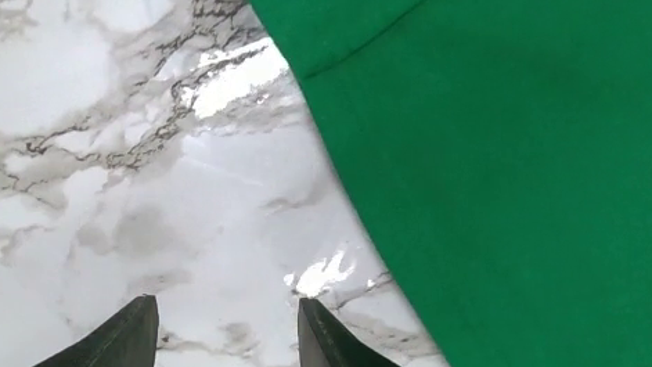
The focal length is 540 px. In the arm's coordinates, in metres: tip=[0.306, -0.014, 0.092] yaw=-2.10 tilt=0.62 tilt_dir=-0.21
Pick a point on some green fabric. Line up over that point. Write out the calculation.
Green fabric: pixel (487, 54)
Going straight down, the gripper lands at: (275, 235)
Offset right in the image ≈ 0.073 m
Offset up in the image ≈ 0.068 m
Image right, in the arm's axes = (cos(yaw), sin(yaw)) = (cos(-2.10), sin(-2.10)) = (-0.505, -0.863)
Image up, in the arm's axes = (-sin(yaw), cos(yaw)) = (0.863, -0.505)
Move = offset right × image right + offset up × image up = 0.073 × (-0.505, -0.863) + 0.068 × (0.863, -0.505) = (0.022, -0.097) m
Goal = tip + move = (0.306, -0.014) + (0.022, -0.097) = (0.328, -0.111) m
Distance to move = √(0.022² + (-0.097)²) = 0.099 m
Lined up before the move (within 0.02 m)? 0.099 ≥ 0.02, so no
